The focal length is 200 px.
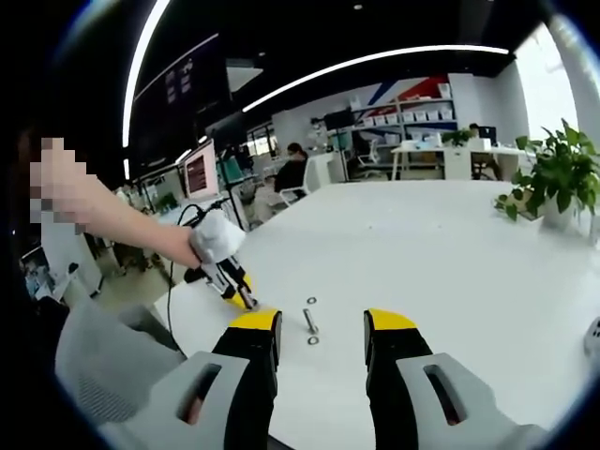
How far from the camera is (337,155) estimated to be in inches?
159.92

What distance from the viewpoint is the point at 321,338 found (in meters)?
0.290

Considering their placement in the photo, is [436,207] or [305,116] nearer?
[436,207]

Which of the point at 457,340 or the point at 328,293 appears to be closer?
the point at 457,340

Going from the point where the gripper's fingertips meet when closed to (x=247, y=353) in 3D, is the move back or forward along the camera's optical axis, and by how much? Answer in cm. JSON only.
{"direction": "back", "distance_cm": 6.5}

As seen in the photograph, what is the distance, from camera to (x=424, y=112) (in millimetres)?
3780

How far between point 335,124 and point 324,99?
199.8 cm

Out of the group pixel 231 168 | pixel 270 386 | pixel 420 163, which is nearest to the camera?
pixel 270 386

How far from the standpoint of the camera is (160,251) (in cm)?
24.9

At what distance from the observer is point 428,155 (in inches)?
152.58

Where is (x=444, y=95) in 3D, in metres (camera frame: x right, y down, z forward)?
(3.074, -3.091, 3.239)

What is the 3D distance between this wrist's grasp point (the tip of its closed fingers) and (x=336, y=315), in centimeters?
23.4

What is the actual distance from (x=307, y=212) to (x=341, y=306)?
585 mm

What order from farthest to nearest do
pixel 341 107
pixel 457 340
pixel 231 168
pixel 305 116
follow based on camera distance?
pixel 305 116, pixel 341 107, pixel 231 168, pixel 457 340

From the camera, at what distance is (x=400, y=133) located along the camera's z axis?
4356mm

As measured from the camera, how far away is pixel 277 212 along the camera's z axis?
258.2cm

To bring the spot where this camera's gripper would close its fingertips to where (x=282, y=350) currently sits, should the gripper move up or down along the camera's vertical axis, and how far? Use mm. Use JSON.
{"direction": "down", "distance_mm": 156}

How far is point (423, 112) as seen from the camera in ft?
12.465

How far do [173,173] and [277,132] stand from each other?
3510mm

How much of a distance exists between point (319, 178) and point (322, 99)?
310.2 cm

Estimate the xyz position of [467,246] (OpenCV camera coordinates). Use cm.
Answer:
(38.4, 5.6, 39.6)

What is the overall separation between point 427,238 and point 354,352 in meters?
0.368

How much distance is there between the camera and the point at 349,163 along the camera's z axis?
4.355 metres

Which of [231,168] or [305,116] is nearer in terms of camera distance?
[231,168]

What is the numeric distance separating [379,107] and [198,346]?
18.489ft

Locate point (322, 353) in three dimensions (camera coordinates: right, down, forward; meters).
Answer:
(0.009, 0.203, 0.262)

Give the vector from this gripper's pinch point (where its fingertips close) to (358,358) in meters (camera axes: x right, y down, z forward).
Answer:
(0.051, 0.143, 0.112)
